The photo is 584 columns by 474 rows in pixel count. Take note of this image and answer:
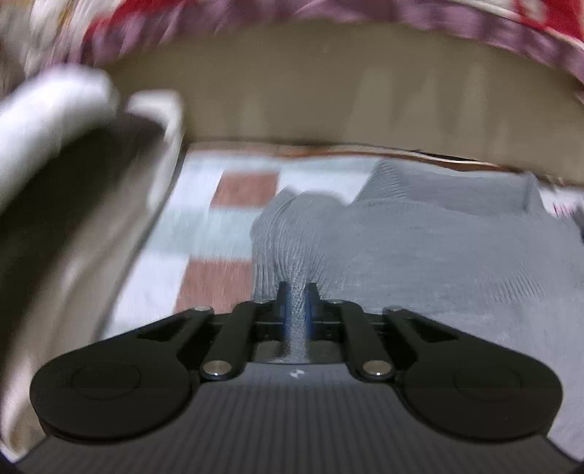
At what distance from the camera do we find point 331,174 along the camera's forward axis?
324 millimetres

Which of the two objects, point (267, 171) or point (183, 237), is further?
point (267, 171)

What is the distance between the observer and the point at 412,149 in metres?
0.342

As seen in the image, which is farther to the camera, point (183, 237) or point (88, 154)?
point (183, 237)

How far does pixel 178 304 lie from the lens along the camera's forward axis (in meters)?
0.207

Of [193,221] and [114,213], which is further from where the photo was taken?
[193,221]

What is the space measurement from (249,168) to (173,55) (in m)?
0.188

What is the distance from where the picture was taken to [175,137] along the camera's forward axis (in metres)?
0.314

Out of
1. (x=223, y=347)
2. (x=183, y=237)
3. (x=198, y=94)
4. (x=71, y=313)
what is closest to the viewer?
(x=223, y=347)

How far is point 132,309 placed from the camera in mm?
201

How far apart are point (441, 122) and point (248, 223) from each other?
0.277m

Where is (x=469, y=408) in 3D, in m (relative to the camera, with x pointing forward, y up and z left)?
(0.038, -0.038, -0.036)

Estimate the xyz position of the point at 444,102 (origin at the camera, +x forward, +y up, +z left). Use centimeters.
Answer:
(28.4, 15.7, -19.0)

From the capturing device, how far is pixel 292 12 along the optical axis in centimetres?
21.4

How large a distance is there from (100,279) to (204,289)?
94 millimetres

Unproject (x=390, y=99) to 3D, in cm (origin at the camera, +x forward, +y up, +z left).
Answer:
(29.9, 15.6, -11.9)

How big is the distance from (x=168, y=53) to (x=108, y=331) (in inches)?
12.93

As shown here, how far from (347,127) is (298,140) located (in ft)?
0.230

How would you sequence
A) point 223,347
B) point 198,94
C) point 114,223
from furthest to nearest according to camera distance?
point 198,94 → point 114,223 → point 223,347

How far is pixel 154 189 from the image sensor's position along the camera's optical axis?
273 millimetres

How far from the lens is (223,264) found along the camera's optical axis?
236 mm

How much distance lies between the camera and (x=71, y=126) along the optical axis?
0.129 m

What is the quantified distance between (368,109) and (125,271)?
32.9 centimetres
